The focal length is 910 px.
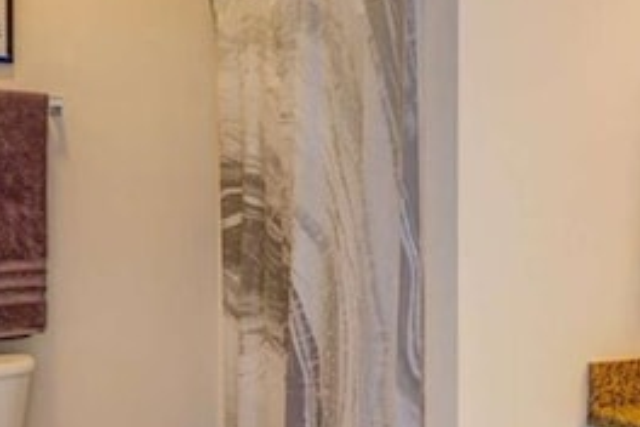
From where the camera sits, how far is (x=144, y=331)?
9.82 ft

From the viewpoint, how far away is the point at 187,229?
10.0 ft

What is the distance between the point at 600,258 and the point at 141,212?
1713 millimetres

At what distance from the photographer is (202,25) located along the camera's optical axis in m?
3.10

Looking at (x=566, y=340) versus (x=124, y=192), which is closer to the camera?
(x=566, y=340)

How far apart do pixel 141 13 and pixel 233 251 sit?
0.82 metres

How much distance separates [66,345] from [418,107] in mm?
1577

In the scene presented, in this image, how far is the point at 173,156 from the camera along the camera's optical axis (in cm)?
304

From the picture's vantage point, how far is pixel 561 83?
1663 millimetres

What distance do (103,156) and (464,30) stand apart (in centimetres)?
166

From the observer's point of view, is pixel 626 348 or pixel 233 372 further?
pixel 233 372

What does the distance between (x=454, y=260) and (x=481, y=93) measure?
0.30 meters

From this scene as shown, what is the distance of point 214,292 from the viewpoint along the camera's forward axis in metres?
3.08

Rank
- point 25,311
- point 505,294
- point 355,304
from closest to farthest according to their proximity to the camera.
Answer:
point 505,294
point 355,304
point 25,311

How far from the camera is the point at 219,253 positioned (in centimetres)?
308

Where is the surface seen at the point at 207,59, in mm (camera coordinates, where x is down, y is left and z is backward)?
(-502, 363, -3098)

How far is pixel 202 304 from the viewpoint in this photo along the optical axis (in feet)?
10.1

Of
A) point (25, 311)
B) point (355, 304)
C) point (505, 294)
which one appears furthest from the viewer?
point (25, 311)

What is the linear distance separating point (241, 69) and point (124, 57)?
414 millimetres

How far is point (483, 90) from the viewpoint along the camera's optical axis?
1.59m

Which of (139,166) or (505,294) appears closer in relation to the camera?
(505,294)

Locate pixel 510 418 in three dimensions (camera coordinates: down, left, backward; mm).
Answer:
(370, -344, -1589)

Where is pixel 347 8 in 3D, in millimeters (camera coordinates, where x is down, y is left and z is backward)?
(-459, -68, -2097)
